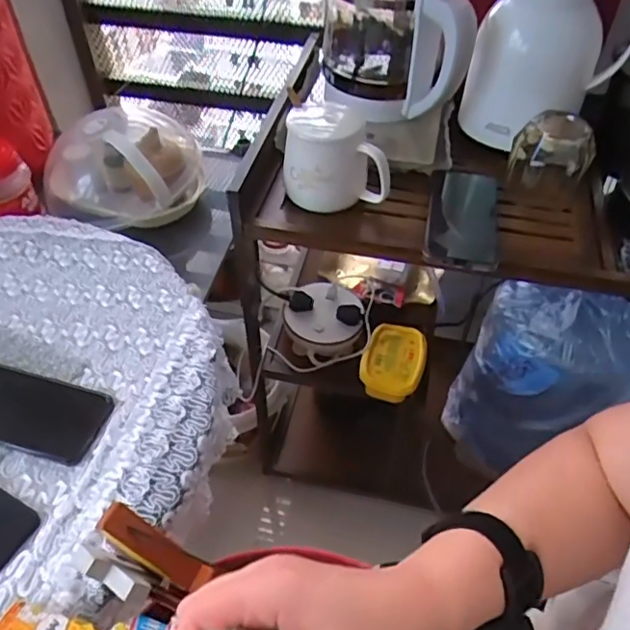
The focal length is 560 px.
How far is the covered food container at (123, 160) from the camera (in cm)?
88.0
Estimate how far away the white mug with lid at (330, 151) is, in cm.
63.5
